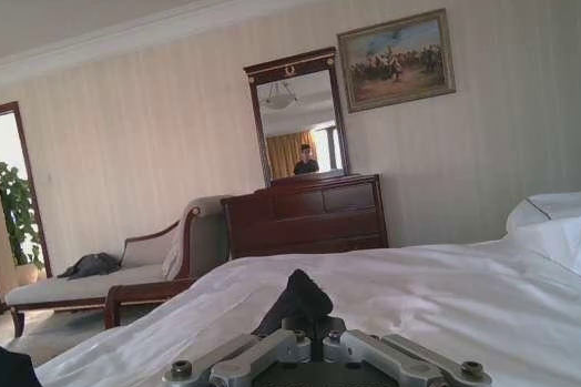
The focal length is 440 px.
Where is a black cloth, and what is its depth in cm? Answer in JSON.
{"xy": [97, 263], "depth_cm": 368.9}
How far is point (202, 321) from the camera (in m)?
0.934
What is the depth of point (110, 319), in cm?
176.5
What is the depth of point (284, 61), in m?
3.393
